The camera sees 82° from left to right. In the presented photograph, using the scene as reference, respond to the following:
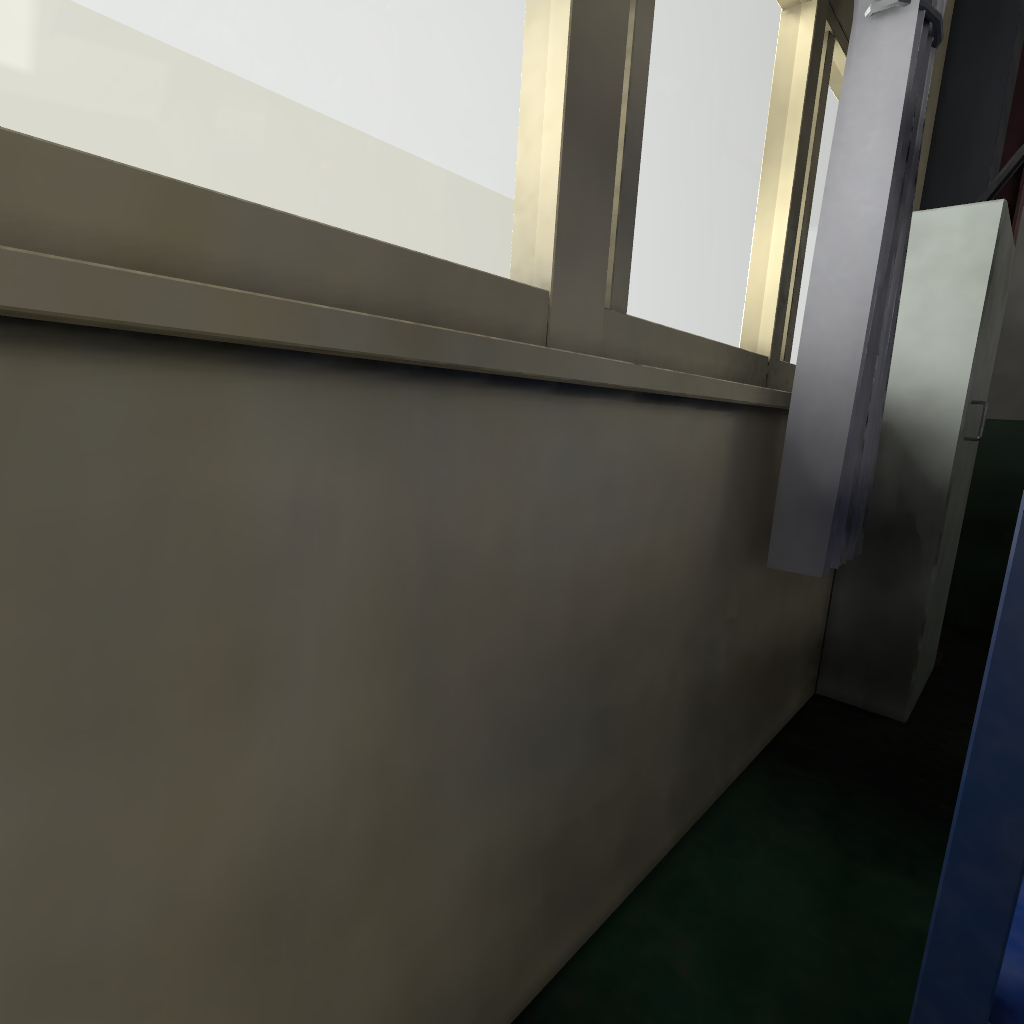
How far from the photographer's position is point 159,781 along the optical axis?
19.51 inches

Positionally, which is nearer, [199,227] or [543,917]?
[199,227]

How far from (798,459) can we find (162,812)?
1150 mm

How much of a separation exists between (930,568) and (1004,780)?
1933 mm

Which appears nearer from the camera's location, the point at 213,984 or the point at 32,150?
the point at 32,150

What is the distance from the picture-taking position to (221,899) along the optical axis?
556 mm

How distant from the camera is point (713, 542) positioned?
129.5 cm

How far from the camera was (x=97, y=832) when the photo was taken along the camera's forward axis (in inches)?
18.37

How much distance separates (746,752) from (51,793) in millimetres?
1730

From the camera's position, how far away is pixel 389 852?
71.0 cm

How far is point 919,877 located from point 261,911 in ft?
4.89

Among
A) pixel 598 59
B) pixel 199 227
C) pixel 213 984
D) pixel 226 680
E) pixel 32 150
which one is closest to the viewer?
pixel 32 150

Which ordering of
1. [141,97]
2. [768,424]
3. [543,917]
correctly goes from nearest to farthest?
[543,917]
[768,424]
[141,97]

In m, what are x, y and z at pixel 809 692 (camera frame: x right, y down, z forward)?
(1.114, 0.676, 2.209)

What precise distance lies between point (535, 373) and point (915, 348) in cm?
185.7

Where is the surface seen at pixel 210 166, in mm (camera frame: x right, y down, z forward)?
(-3135, -3593, 6136)

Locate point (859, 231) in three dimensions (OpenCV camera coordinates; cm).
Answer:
(64.1, -51.8, 108.9)

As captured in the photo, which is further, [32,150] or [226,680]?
[226,680]

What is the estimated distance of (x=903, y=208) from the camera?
1158 mm

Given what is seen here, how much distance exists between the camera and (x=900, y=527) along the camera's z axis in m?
2.03

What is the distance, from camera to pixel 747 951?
45.17 inches

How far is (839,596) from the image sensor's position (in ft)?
7.13

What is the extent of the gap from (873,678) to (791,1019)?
1399mm
